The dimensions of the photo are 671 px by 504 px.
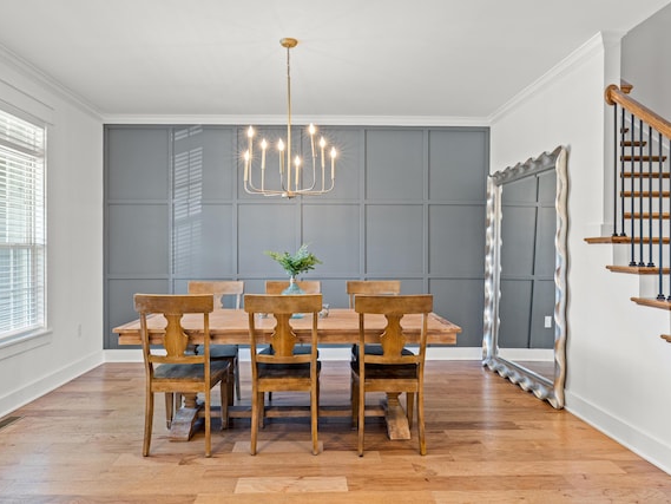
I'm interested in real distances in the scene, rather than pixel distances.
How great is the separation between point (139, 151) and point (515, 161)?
3.76 m

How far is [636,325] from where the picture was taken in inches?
115

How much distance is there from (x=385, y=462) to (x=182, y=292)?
322 cm

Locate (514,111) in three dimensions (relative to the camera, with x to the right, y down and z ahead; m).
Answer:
(1.68, -1.32, 4.68)

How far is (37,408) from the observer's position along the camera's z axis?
3.58 meters

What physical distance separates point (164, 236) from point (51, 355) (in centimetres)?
159

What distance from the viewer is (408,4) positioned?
9.29 feet

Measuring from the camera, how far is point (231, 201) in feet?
17.0

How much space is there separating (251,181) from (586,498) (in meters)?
3.95

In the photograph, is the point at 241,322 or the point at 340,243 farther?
the point at 340,243

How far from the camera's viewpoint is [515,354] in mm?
4452

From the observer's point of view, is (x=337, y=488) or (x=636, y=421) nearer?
(x=337, y=488)

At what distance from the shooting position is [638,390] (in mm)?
2886

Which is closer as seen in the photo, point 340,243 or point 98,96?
point 98,96

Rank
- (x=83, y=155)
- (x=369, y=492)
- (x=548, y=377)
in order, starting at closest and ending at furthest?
(x=369, y=492) < (x=548, y=377) < (x=83, y=155)

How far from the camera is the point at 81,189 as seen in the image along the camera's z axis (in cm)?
465

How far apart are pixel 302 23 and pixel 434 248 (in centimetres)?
291

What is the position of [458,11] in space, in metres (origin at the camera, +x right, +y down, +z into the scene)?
(0.72, -1.41, 2.92)

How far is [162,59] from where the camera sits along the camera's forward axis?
3.62 meters

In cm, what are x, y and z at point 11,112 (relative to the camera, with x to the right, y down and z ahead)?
(-235, -101, 354)

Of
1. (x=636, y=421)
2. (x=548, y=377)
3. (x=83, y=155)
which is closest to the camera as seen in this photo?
(x=636, y=421)

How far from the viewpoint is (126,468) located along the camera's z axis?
264cm

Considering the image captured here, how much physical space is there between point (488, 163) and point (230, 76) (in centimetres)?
285
